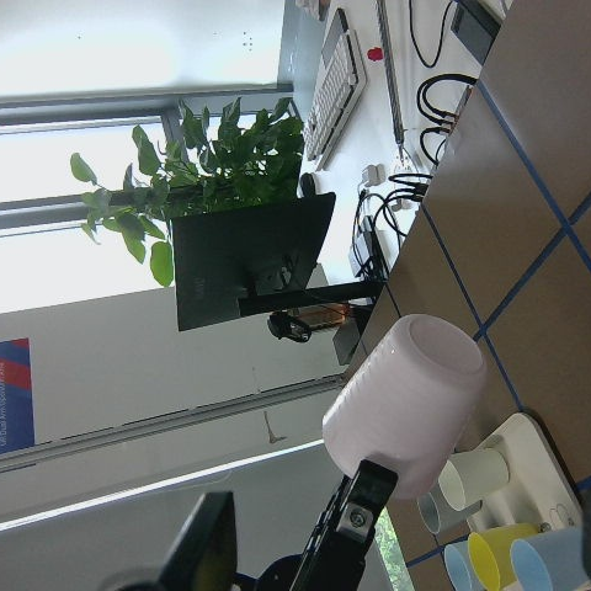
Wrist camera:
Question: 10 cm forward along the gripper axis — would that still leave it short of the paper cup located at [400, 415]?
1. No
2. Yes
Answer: 2

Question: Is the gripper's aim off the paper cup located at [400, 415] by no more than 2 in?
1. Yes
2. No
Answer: 1

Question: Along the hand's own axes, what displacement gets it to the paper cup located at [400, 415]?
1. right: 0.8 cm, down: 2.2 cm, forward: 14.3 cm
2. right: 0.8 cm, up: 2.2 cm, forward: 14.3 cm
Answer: 1

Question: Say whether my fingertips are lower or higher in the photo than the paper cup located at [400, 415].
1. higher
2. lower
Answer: 2

